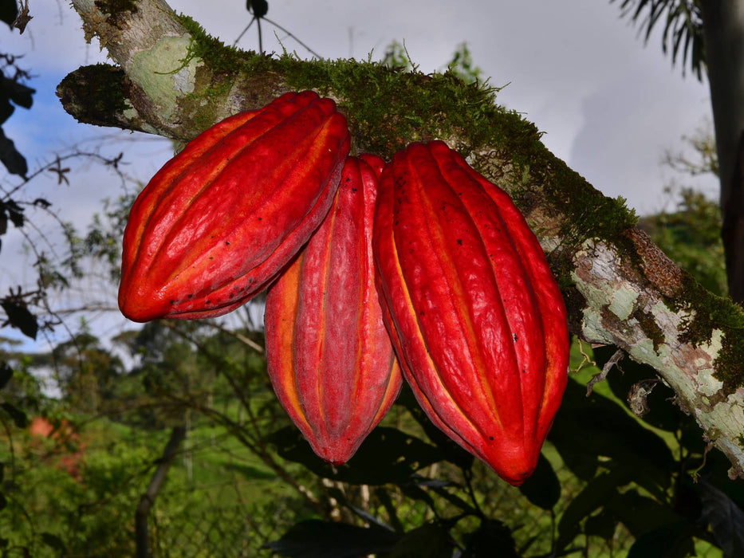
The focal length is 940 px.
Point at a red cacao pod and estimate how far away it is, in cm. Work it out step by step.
Position in the image: (469, 306)
Opposite edges: (416, 143), (526, 476)
Apparent span = sqrt((526 - 416)**2 + (476 - 143)**2) = 351 px
Physical span ~ 19.1 cm
Depth = focal length * physical span / apparent span = 940 * 19.1 / 351 = 51.2 cm
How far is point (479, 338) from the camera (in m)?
0.504
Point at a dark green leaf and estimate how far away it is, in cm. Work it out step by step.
Position in the image: (367, 460)
Opposite edges: (266, 441), (440, 460)
Apparent span = sqrt((440 - 266)**2 + (460 - 441)**2) = 175 px
Physical span ~ 15.1 cm
Depth = focal length * physical span / apparent span = 940 * 15.1 / 175 = 81.1 cm
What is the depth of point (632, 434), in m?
0.819
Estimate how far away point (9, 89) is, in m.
0.830
